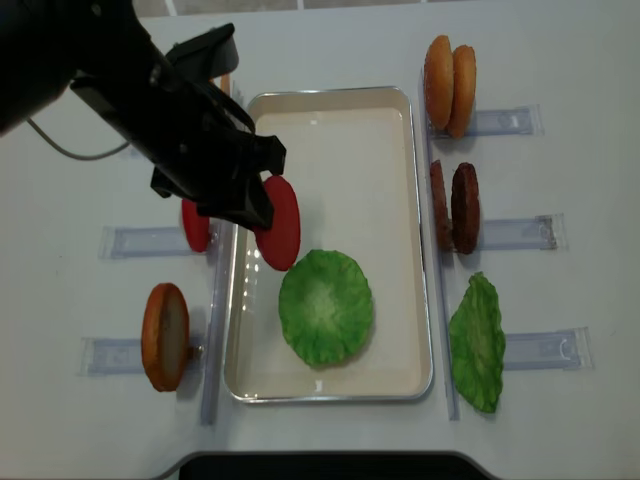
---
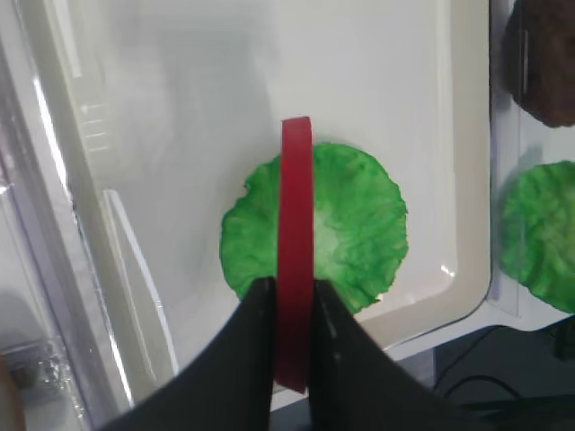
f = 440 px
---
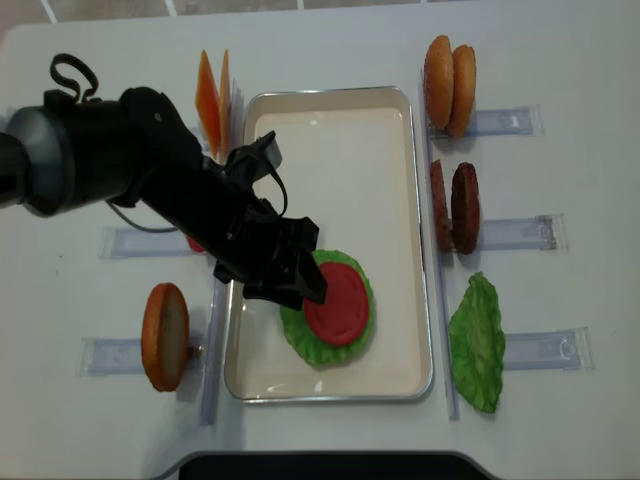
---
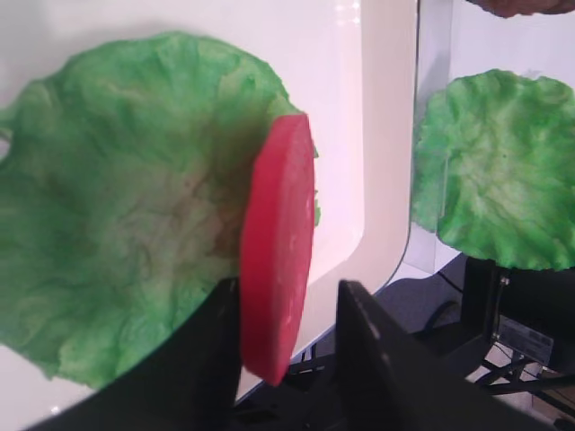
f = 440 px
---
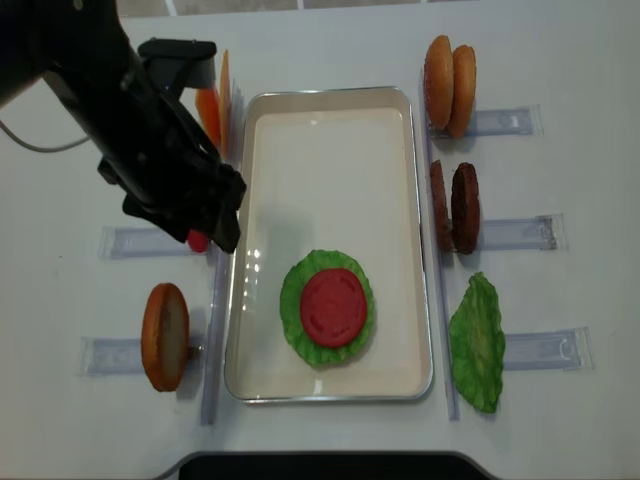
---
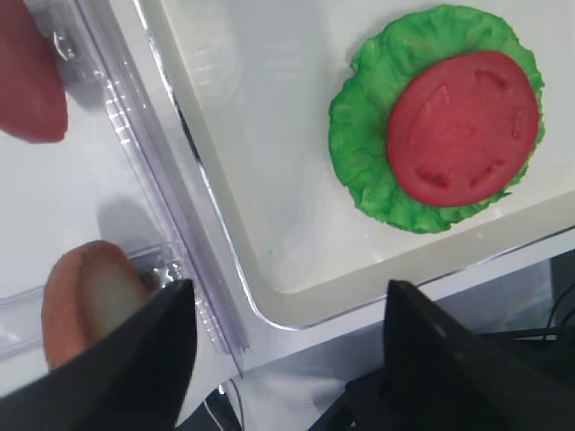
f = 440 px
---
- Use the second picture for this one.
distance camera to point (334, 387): 2.8 inches
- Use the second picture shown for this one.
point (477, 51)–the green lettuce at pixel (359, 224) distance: 5.3 inches
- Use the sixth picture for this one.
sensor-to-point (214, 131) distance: 9.2 inches
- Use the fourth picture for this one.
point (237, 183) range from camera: 6.1 inches
